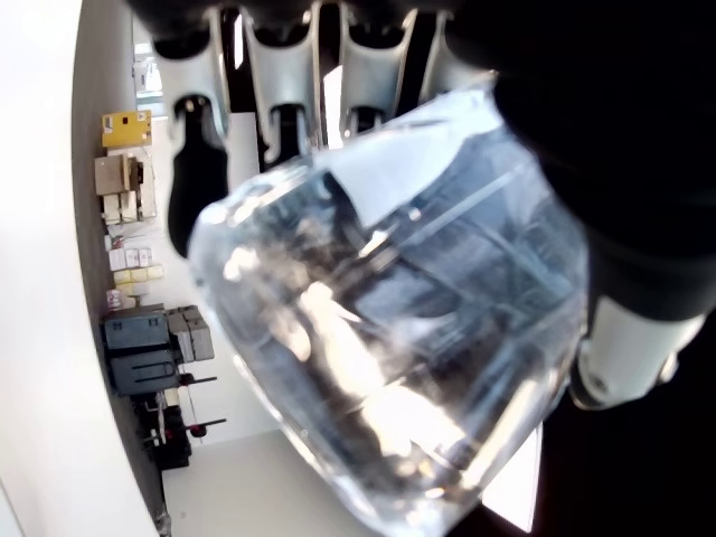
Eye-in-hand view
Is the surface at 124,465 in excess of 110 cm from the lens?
No.

